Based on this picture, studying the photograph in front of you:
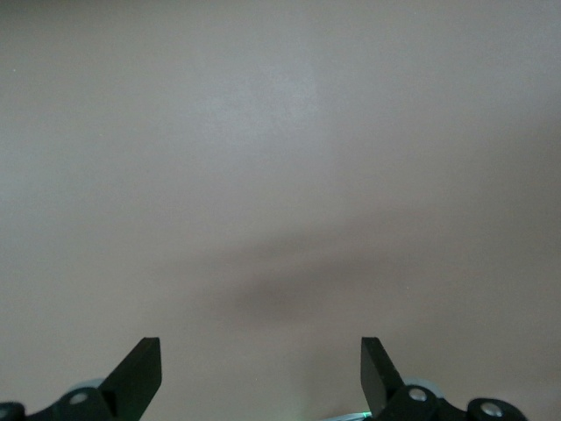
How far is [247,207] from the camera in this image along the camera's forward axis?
60.8cm

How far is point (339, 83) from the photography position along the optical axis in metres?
0.577

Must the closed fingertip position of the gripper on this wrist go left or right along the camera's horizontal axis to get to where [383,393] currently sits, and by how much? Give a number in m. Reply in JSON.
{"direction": "right", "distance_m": 0.045}

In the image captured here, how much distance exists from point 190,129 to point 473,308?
0.620 m

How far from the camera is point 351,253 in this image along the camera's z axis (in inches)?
24.57

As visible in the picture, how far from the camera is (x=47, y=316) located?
63.4 cm

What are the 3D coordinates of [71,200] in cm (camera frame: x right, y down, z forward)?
(-37.7, -2.5, 60.1)

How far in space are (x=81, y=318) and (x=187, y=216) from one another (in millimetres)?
287

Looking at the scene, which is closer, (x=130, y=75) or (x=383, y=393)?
(x=383, y=393)

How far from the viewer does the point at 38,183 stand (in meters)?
0.595

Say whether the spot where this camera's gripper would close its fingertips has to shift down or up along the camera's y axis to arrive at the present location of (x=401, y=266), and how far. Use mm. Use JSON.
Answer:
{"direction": "down", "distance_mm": 34}

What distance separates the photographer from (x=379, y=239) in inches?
24.44

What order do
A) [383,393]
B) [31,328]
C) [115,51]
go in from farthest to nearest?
1. [31,328]
2. [115,51]
3. [383,393]

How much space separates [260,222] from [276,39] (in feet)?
1.018

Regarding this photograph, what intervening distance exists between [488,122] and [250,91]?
0.419m

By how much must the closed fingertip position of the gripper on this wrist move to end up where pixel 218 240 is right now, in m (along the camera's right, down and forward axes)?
(-0.107, -0.014, 0.452)

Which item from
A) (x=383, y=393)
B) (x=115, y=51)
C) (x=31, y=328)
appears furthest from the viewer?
(x=31, y=328)

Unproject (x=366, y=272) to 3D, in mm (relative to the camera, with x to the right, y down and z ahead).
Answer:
(155, 108, 630)

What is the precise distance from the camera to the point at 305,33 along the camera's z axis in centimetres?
56.3

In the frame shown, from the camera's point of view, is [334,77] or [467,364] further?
[467,364]

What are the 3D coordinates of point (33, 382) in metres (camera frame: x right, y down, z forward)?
(-0.484, 0.327, 0.655)

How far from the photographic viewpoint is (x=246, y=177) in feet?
1.969

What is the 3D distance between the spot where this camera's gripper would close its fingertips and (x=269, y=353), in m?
0.530

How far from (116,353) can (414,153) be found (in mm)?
670

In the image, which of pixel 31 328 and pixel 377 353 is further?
pixel 31 328

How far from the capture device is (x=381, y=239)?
621mm

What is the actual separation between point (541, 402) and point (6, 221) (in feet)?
3.545
